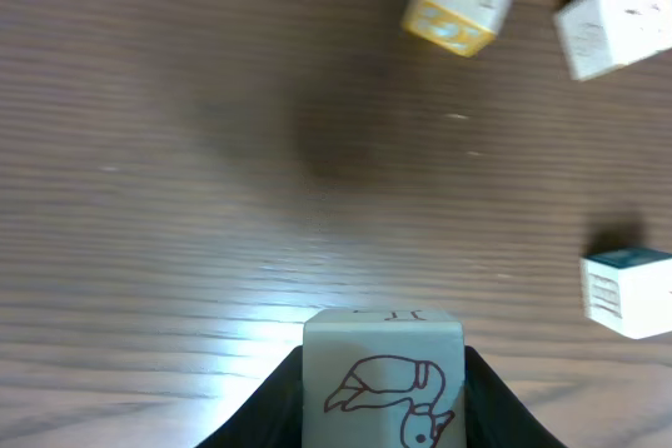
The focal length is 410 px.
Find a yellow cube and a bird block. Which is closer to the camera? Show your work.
Yellow cube: at (459, 24), depth ≈ 15.2 cm
Bird block: at (382, 356), depth ≈ 7.6 cm
Comparison: 7.6 < 15.2
Closer: bird block
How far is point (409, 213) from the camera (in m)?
0.180
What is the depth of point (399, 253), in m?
0.181
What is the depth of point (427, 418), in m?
0.076
